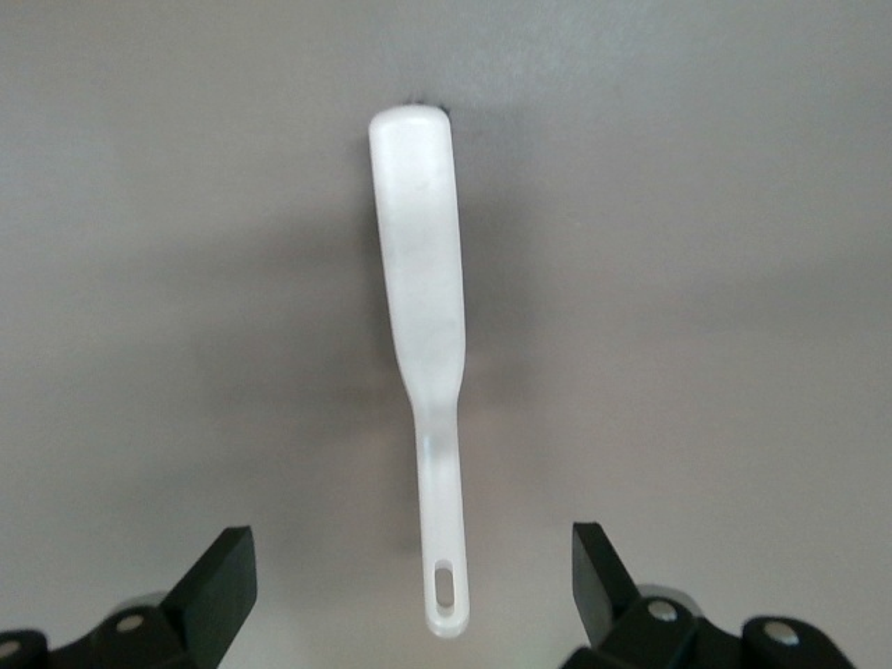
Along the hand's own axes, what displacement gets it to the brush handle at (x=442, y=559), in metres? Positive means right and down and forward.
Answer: +0.01, +0.08, +0.12
